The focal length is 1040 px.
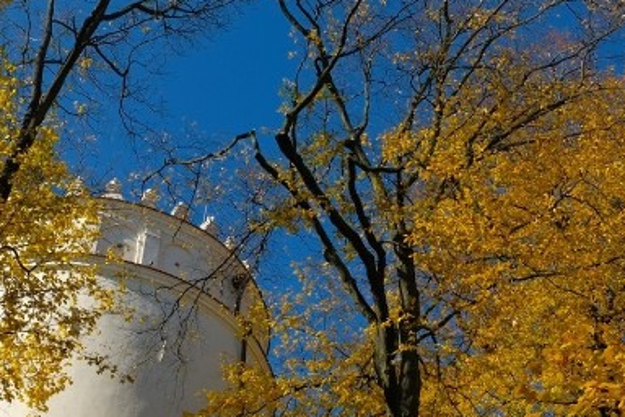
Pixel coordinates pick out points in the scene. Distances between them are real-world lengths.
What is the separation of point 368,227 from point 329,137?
1640 mm

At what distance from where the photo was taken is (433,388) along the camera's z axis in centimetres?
1366

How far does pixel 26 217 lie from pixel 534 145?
675 centimetres

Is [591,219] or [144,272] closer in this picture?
[591,219]

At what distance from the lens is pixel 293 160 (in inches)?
515

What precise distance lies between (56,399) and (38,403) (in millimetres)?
2798

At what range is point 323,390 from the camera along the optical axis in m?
13.6

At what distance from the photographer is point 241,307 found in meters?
19.2

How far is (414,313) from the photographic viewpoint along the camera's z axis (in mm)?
12950

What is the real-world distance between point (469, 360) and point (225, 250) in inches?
278

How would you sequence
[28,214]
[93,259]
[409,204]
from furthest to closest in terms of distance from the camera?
[93,259]
[409,204]
[28,214]

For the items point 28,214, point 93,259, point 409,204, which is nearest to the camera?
point 28,214

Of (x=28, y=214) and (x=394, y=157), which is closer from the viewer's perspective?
(x=28, y=214)

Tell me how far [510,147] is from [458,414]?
349 cm

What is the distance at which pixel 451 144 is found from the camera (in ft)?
44.9

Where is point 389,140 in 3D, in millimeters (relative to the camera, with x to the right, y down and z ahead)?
(1079, -935, 14740)

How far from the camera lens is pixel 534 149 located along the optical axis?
14207mm

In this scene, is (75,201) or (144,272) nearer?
(75,201)

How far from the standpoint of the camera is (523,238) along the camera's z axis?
12.9 m

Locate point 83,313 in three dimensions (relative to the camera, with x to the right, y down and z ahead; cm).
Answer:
(-283, 130, 1268)

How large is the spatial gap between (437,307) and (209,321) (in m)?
5.70

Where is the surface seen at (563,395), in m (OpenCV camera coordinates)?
(1.82, 1.35, 7.50)

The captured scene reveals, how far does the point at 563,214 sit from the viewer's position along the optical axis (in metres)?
13.1
